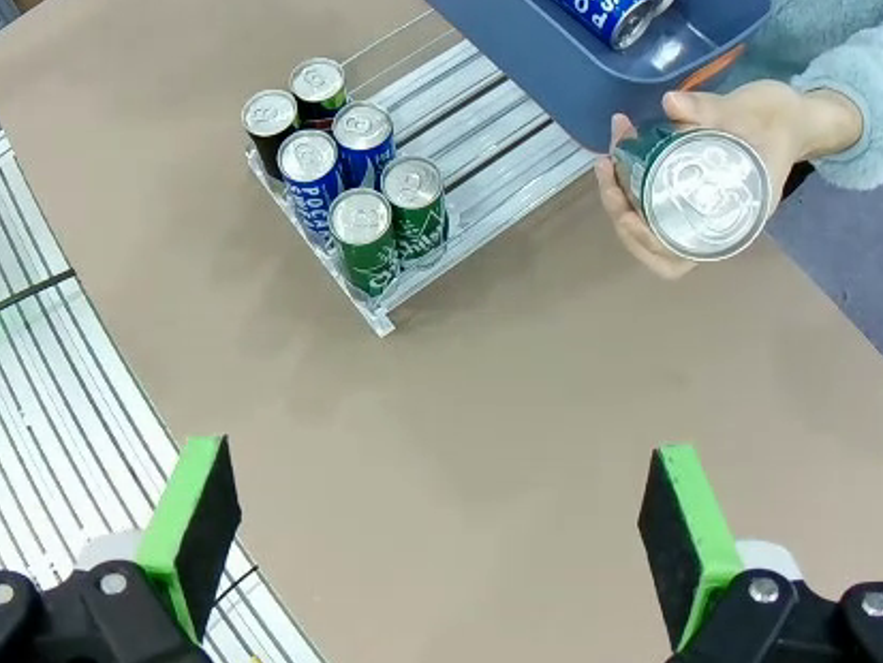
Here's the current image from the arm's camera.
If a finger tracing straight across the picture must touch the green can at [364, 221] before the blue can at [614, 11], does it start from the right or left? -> Left
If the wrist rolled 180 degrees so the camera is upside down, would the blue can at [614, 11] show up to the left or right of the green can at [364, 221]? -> Left
